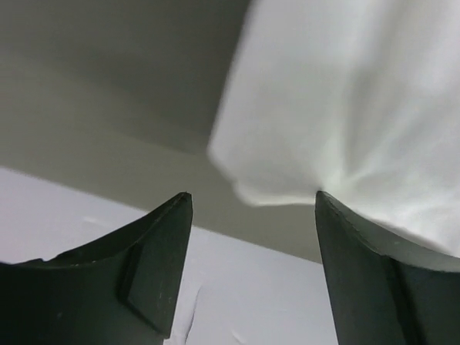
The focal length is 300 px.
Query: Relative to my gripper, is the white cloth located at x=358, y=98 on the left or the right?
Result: Right, I think.
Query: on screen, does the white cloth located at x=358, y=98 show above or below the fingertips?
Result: In the photo, the white cloth located at x=358, y=98 is above the fingertips.
